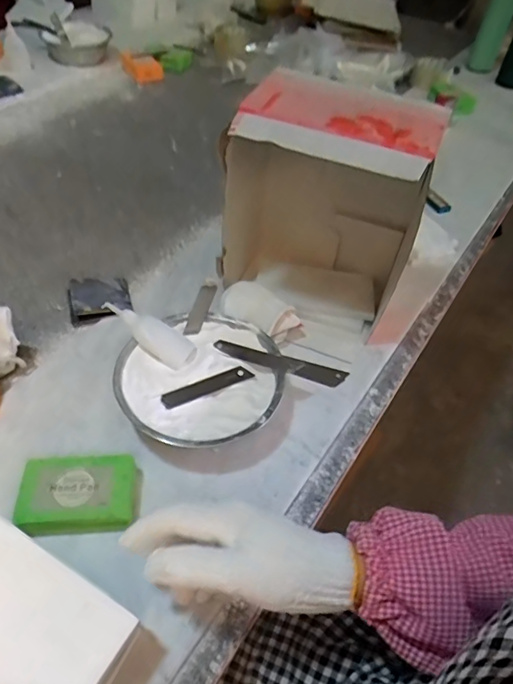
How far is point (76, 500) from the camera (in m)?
0.430
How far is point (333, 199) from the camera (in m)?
0.499
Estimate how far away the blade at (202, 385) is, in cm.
50.3
